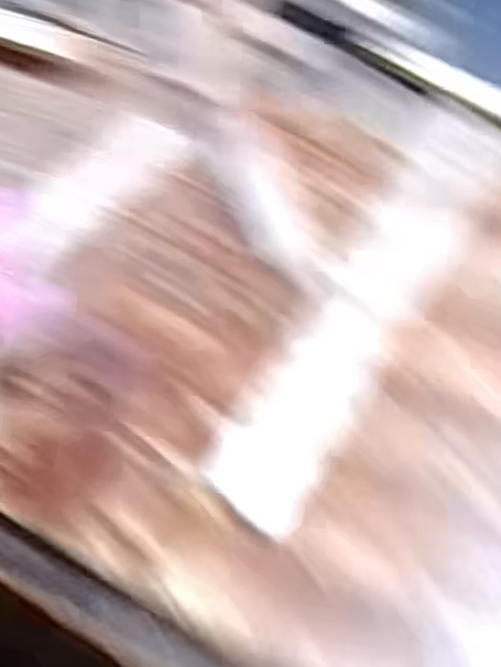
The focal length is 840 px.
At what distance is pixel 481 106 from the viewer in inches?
35.14

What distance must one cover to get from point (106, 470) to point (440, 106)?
54.2 centimetres

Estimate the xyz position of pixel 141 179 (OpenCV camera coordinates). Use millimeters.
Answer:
(-106, -149, 805)

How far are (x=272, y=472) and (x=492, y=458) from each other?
0.165 m

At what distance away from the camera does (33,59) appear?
0.908 metres

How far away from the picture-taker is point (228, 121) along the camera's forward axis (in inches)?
32.78

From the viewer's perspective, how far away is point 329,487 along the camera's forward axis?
24.70 inches

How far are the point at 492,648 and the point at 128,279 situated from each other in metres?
0.397

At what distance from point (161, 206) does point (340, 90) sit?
27.6 centimetres

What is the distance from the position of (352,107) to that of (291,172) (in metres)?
0.145

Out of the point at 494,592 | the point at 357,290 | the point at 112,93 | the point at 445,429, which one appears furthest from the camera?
the point at 112,93

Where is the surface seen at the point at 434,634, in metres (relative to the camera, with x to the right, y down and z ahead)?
(0.115, 0.186, 0.567)

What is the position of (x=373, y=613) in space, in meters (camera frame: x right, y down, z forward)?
(0.078, 0.177, 0.576)

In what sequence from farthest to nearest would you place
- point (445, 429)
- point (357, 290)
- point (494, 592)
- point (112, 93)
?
point (112, 93), point (357, 290), point (445, 429), point (494, 592)

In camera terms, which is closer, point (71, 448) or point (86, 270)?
point (71, 448)

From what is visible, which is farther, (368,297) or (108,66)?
(108,66)

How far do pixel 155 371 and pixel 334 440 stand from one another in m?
0.152

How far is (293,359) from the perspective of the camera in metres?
0.691

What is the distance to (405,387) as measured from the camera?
2.238 feet

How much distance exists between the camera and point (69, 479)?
631 millimetres

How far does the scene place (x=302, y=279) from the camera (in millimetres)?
737

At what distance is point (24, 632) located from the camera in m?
0.616

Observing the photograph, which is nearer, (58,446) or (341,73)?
(58,446)
